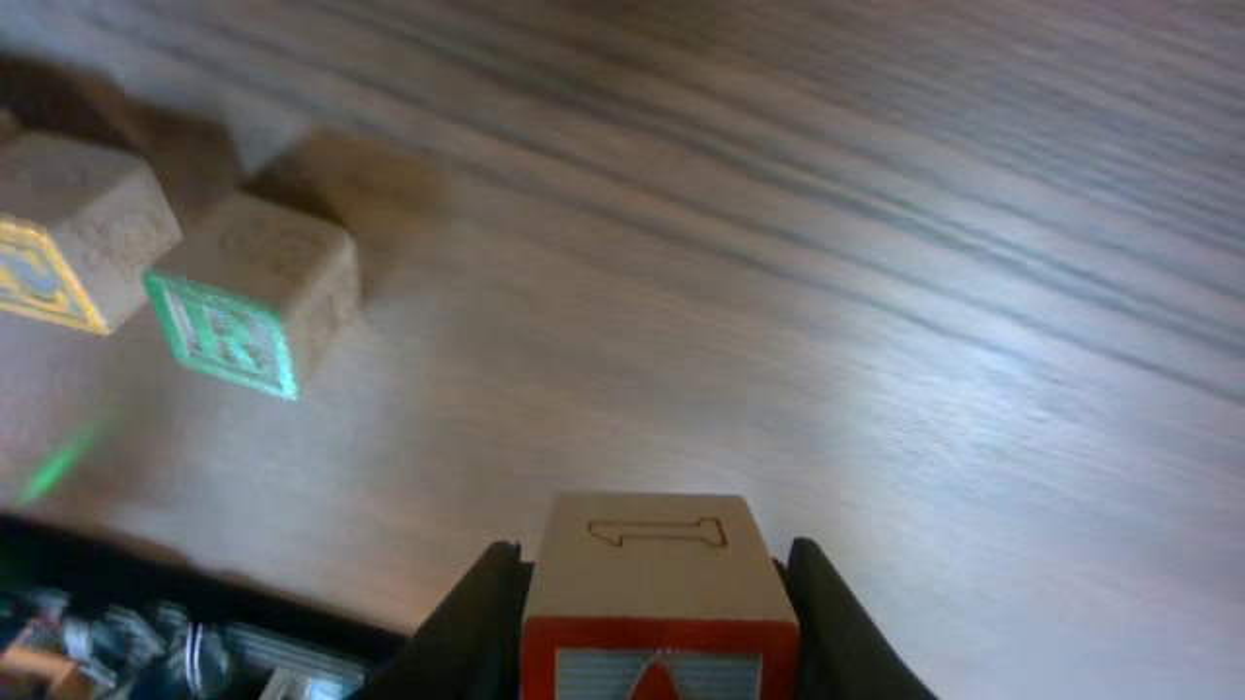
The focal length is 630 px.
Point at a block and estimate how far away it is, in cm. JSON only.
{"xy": [253, 288], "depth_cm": 13.2}
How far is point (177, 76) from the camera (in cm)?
13.0
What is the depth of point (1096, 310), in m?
0.125
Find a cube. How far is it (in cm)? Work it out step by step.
Pixel: (658, 613)
Opposite edges: (528, 596), (784, 596)
Apparent size = 784 - 528 = 256 px
Real size ~ 2.9 cm
Distance from the camera = focal length * real size / apparent size = 630 * 2.9 / 256 = 7.1 cm
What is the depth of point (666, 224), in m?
0.131
